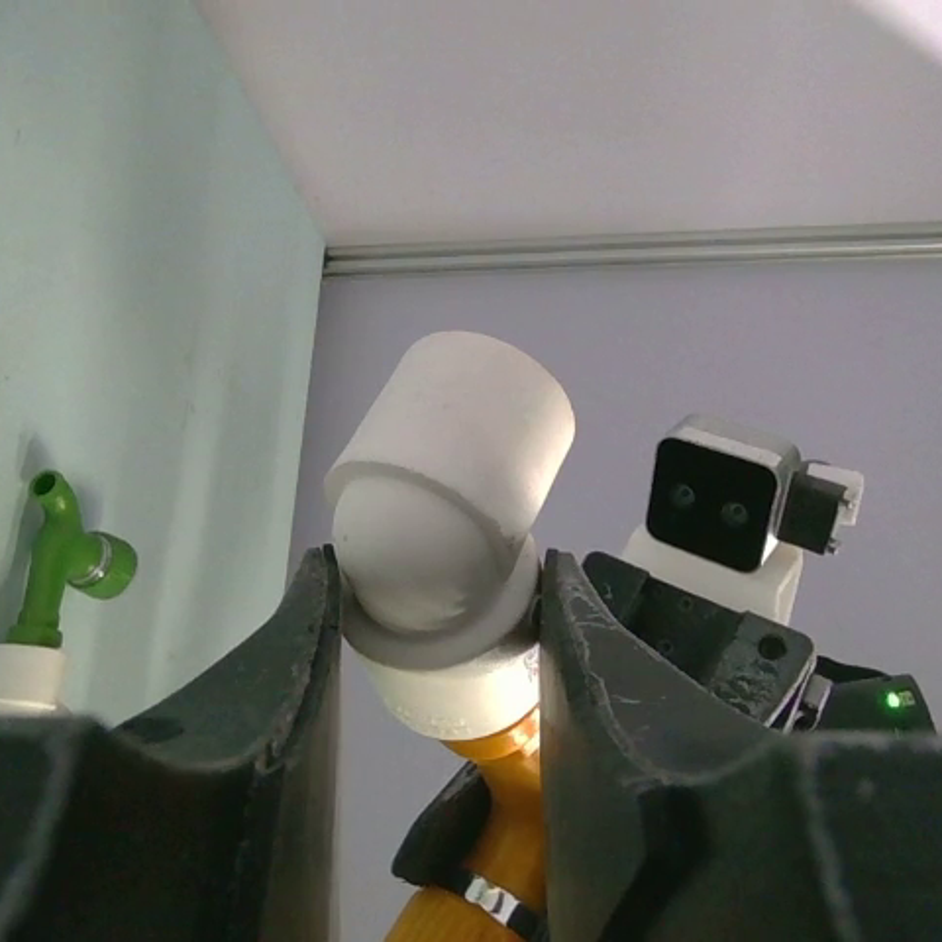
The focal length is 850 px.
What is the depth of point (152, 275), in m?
0.609
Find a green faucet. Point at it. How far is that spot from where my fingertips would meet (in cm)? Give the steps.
Where the fingertips would meet: at (452, 573), depth ≈ 14.9 cm
Green faucet: at (83, 558), depth ≈ 47.9 cm
Forward = object depth - fingertip depth = 47.9 - 14.9 = 33.0 cm
Right of the fingertips ≈ -21.6 cm
Down from the fingertips ≈ 3.1 cm
Total distance = sqrt(forward^2 + right^2 + down^2) = sqrt(33.0^2 + (-21.6)^2 + 3.1^2) = 39.6 cm
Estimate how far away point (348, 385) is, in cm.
100.2
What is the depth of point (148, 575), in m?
0.604
